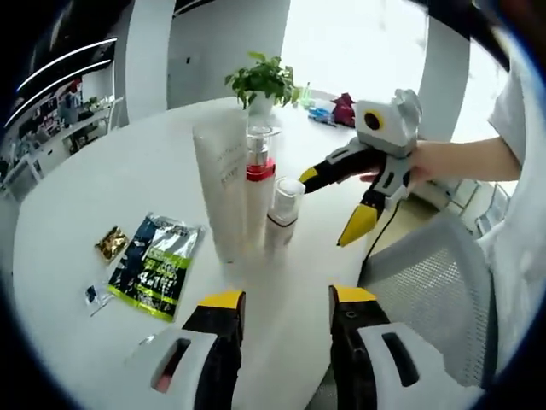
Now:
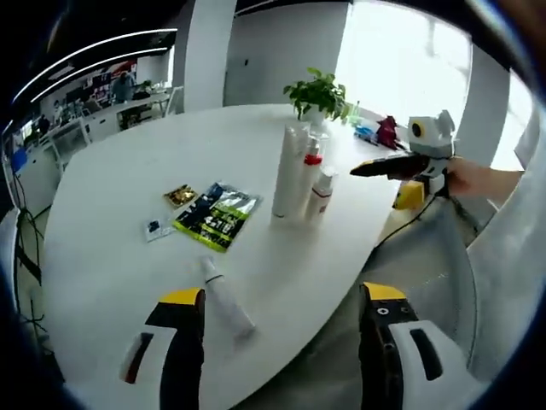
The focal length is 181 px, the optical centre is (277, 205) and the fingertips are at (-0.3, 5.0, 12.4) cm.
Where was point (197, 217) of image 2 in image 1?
[131, 275]
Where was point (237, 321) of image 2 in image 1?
out of view
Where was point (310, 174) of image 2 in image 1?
[261, 192]
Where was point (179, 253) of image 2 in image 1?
[122, 330]
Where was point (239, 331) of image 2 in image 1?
out of view
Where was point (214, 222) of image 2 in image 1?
[150, 279]
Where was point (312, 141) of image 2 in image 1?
[256, 142]
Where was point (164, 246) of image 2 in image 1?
[105, 321]
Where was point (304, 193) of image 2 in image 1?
[257, 220]
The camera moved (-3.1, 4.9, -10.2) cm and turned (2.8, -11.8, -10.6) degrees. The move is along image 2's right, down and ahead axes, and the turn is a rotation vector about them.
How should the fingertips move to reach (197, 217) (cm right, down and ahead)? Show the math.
Same point in image 1: (131, 275)
Lens distortion: too large to triangulate
Depth by eye ≈ 31.5 cm
Right of the camera ≈ -14.8 cm
Down from the camera ≈ 2.3 cm
From the fingertips = (right, down, depth) - fingertips = (-14.8, 2.3, 31.5) - (-0.3, 5.0, 12.4) = (-14.5, -2.7, 19.1) cm
Between the fingers? no
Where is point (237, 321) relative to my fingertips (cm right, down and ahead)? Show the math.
Same point in image 1: out of view, so can't triangulate
Depth by eye ≈ 17.6 cm
Right of the camera ≈ -4.6 cm
Down from the camera ≈ 13.6 cm
From the fingertips = (right, down, depth) - fingertips = (-4.6, 13.6, 17.6) - (-0.3, 5.0, 12.4) = (-4.3, 8.6, 5.2) cm
Between the fingers? no
